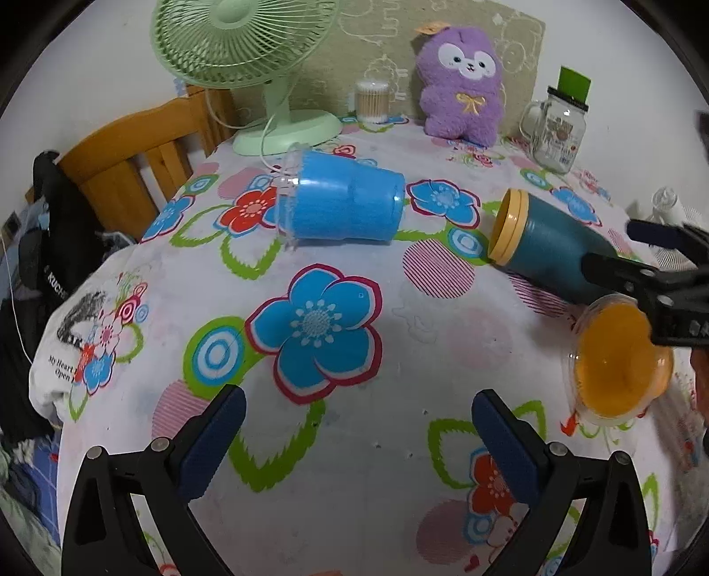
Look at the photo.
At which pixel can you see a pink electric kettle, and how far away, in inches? Not in view
What's the camera depth reading for the cotton-swab jar? Roughly is fine. About 14 in
Point to a blue cup, then give the depth in inches. (341, 202), 6 in
Work out how far the flowered tablecloth at (354, 465) is from the camera's viewpoint. Roughly is fine. About 5 in
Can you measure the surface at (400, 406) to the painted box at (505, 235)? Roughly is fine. No painted box visible
